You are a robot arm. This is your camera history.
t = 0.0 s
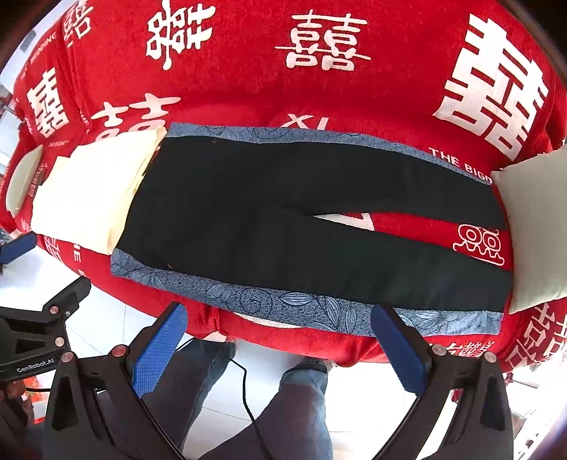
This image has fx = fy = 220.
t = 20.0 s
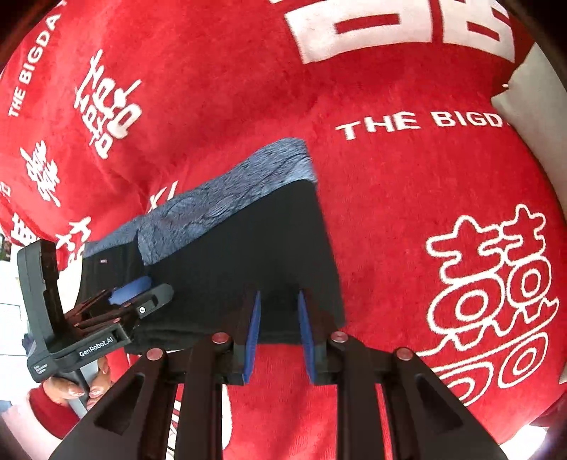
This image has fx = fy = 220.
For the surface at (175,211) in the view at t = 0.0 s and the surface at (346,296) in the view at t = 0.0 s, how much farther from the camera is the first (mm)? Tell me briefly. The surface at (175,211) in the view at t = 0.0 s is 51 mm farther back.
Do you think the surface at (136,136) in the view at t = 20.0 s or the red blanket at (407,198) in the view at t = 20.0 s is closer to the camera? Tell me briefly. The closer one is the red blanket at (407,198) in the view at t = 20.0 s.
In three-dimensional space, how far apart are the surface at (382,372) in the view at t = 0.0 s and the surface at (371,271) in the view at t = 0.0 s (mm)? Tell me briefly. Around 740 mm, point to point.
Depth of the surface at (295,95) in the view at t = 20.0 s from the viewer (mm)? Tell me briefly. I'd estimate 213 mm.
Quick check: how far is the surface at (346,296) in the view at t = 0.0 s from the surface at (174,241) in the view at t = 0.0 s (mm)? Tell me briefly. Around 293 mm, point to point.
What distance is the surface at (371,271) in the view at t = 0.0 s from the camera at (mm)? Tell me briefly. 308 mm from the camera.
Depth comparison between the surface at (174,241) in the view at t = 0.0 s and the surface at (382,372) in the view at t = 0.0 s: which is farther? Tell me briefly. The surface at (382,372) in the view at t = 0.0 s sits farther back.
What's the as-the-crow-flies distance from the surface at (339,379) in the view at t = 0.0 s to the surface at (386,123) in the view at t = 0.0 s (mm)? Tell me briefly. Just about 908 mm.
